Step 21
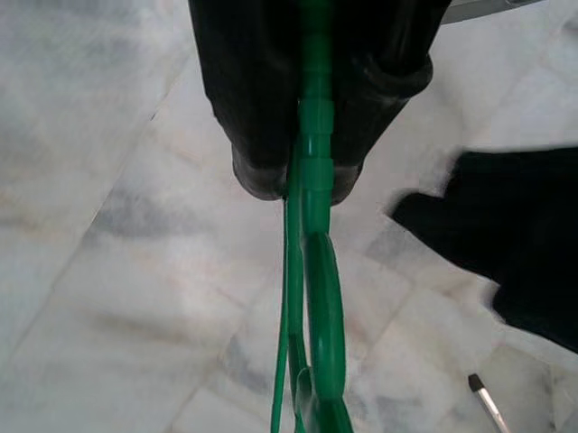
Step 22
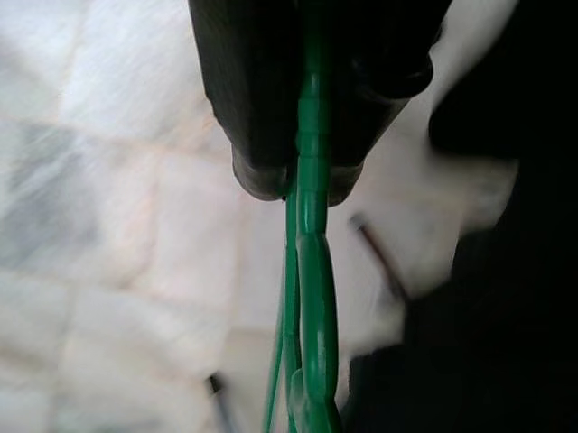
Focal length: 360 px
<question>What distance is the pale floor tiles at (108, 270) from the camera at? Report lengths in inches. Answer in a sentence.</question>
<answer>I'd estimate 23.3 inches.</answer>
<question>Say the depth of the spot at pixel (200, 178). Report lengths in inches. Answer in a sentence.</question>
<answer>It's about 22.9 inches away.</answer>
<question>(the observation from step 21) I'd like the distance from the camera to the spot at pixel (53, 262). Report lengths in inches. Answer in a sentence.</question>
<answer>That's 24.9 inches.</answer>
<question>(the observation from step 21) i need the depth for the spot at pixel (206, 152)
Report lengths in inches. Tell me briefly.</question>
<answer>Somewhere near 24.4 inches.</answer>
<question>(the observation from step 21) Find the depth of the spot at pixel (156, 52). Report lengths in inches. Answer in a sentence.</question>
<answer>It's roughly 23.0 inches from the lens.</answer>
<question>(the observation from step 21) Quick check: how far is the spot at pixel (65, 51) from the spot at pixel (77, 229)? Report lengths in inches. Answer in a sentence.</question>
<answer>My estimate is 11.6 inches.</answer>
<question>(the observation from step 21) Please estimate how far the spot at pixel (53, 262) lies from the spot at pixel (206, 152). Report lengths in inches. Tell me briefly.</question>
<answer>~13.3 inches</answer>
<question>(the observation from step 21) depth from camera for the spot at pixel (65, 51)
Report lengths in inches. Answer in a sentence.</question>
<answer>The depth is 22.6 inches.</answer>
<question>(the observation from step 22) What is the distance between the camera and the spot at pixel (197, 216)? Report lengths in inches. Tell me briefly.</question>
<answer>About 23.2 inches.</answer>
